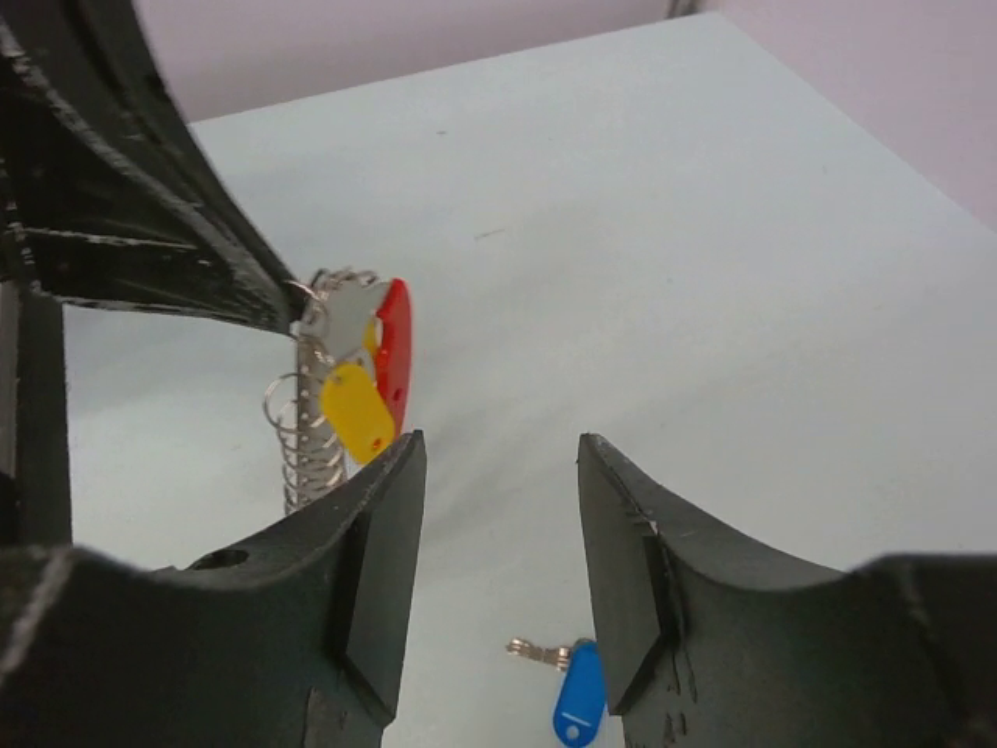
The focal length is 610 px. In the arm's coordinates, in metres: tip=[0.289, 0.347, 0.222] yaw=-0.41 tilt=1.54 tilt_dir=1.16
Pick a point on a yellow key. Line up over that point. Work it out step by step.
Yellow key: at (354, 409)
Going straight down, the gripper lands at: (497, 650)
Gap right in the image ~ -0.055 m
Gap up in the image ~ 0.051 m
Image right, in the arm's axes = (cos(yaw), sin(yaw)) = (cos(-0.41), sin(-0.41)) = (0.917, -0.399)
Image up, in the arm's axes = (-sin(yaw), cos(yaw)) = (0.399, 0.917)
Move = gap right * image right + gap up * image up = -0.055 * (0.917, -0.399) + 0.051 * (0.399, 0.917) = (-0.030, 0.069) m
Target = tip + move = (0.289, 0.347) + (-0.030, 0.069) = (0.259, 0.416) m
Length of the move = sqrt((-0.030)**2 + 0.069**2) = 0.075 m
Lined up to begin with (within 0.02 m)? 0.075 >= 0.02, so no
